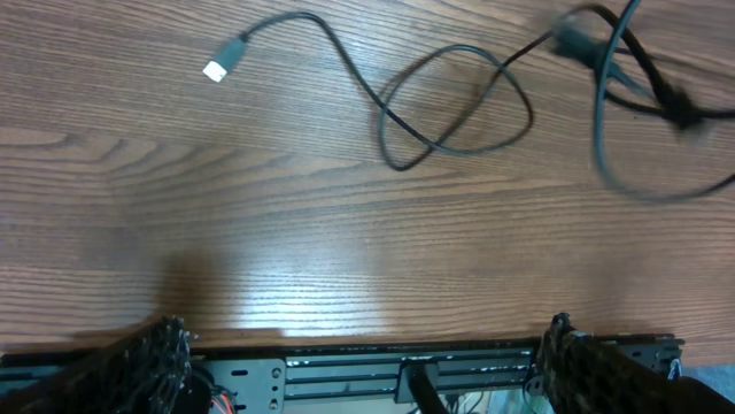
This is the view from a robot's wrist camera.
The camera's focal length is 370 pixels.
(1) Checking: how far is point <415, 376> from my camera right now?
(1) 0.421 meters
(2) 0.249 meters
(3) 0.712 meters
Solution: (1) 0.421 meters
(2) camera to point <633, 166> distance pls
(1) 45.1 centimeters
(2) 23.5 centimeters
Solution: (1) 45.1 centimeters
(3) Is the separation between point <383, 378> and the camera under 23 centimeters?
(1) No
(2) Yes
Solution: (1) No
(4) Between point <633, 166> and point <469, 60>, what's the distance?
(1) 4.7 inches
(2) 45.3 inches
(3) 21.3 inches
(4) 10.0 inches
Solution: (4) 10.0 inches
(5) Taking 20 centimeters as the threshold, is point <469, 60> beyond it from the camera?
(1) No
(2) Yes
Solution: (2) Yes
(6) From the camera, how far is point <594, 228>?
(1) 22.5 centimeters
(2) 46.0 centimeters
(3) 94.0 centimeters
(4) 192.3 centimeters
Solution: (2) 46.0 centimeters
